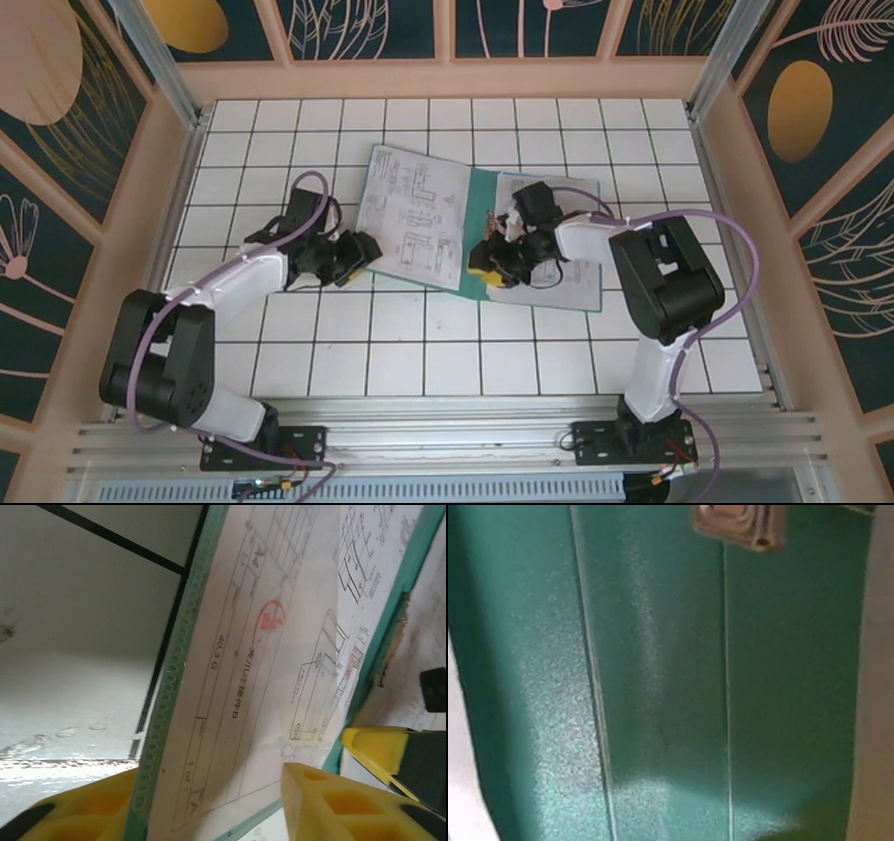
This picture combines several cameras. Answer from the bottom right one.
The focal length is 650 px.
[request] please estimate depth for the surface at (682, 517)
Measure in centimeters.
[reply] about 7.1 centimeters
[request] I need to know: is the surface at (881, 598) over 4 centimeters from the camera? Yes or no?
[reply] yes
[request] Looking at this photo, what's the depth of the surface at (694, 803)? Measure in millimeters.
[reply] about 92 millimeters
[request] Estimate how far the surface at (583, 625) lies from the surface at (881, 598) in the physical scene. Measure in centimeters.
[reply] about 3.9 centimeters
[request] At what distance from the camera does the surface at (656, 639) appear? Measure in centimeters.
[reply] about 8.1 centimeters
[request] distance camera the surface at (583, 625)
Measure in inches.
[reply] about 3.4 inches
